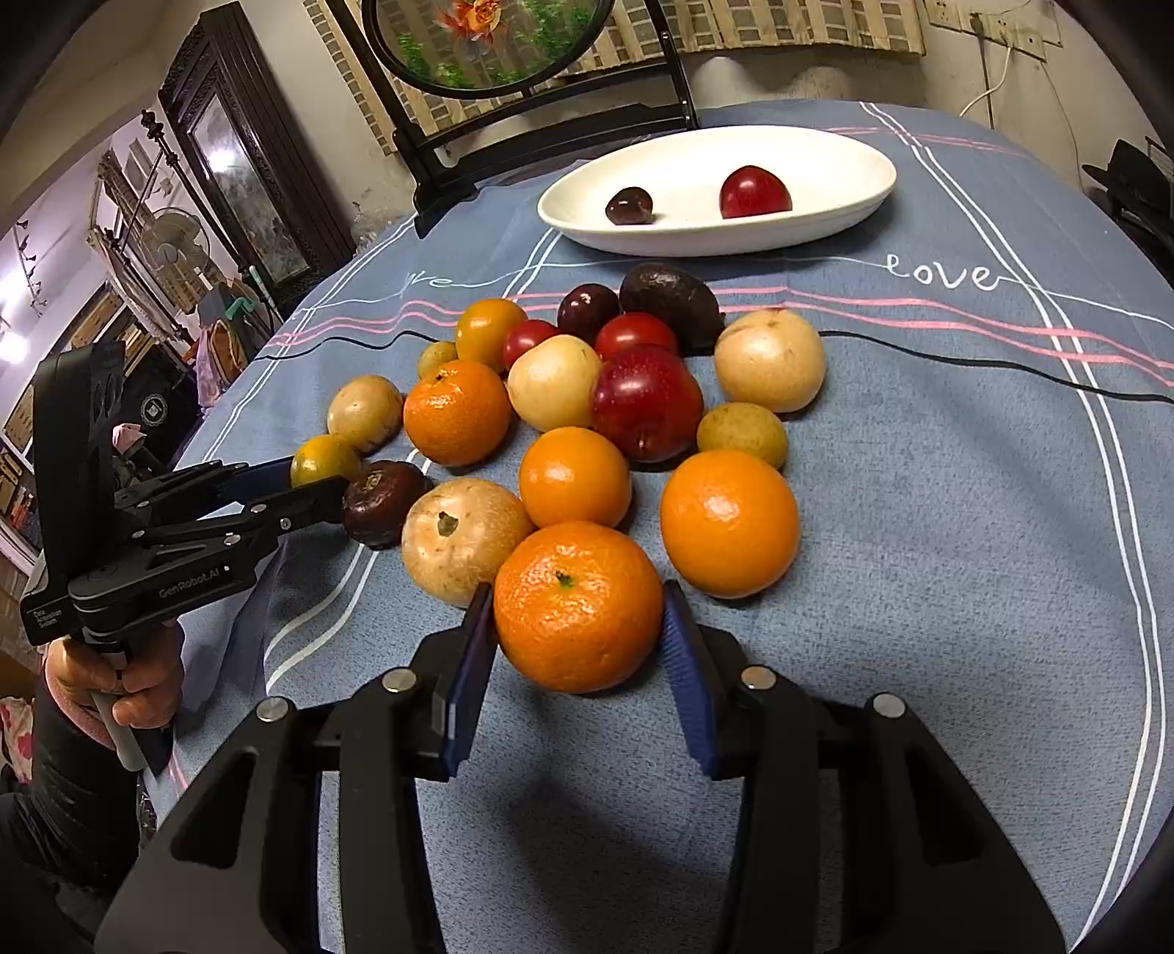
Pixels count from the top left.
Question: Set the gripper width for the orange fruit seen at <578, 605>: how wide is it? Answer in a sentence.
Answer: Width-wise, the orange fruit seen at <578, 605> comes in at 4.0 cm.

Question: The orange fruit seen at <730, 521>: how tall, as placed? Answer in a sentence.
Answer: The orange fruit seen at <730, 521> stands 2.9 cm high.

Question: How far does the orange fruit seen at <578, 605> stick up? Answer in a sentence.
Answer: As it sits, the orange fruit seen at <578, 605> is 3.2 cm tall.

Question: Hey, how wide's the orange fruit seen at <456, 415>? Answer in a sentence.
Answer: Edge to edge, the orange fruit seen at <456, 415> spans 4.4 cm.

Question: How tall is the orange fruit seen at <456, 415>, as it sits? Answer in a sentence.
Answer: The orange fruit seen at <456, 415> stands 3.1 cm high.

